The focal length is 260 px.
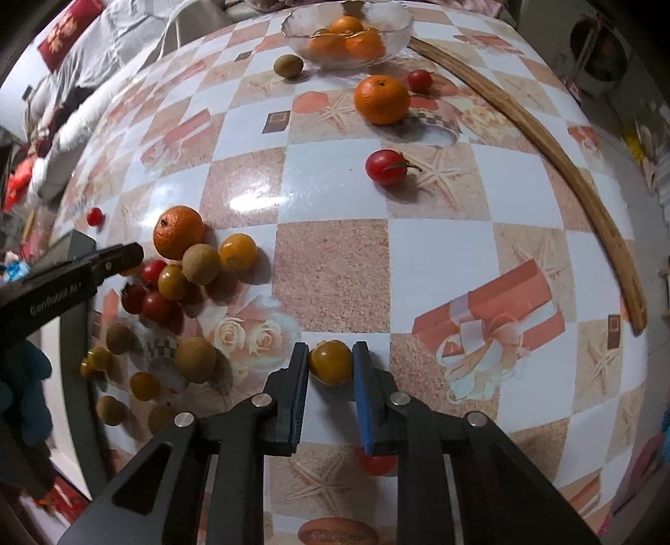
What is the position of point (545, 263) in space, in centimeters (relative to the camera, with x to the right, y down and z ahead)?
(13.5, -1.4, 11.8)

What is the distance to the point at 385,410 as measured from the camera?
0.07 metres

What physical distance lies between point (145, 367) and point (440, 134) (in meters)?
0.27

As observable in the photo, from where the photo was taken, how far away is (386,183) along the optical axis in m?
0.14

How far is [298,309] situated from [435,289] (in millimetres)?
75

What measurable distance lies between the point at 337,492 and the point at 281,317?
0.11m

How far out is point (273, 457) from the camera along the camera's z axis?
0.12 meters

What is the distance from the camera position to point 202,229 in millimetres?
147

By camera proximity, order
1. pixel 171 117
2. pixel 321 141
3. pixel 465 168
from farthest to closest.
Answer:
1. pixel 171 117
2. pixel 321 141
3. pixel 465 168

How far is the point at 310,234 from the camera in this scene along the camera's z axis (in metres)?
0.15

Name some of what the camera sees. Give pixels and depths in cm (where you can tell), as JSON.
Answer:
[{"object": "curved wooden stick", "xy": [557, 150]}, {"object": "longan", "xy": [288, 66], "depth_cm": 16.6}, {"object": "glass bowl", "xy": [393, 25]}]

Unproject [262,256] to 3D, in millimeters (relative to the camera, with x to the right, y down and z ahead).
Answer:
(-40, -18, 149)

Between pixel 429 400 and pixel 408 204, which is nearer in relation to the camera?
pixel 429 400

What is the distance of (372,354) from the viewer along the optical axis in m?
0.13

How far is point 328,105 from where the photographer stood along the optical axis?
166 mm

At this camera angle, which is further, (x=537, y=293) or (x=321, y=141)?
(x=321, y=141)

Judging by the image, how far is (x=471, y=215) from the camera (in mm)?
133

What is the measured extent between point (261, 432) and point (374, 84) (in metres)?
0.19
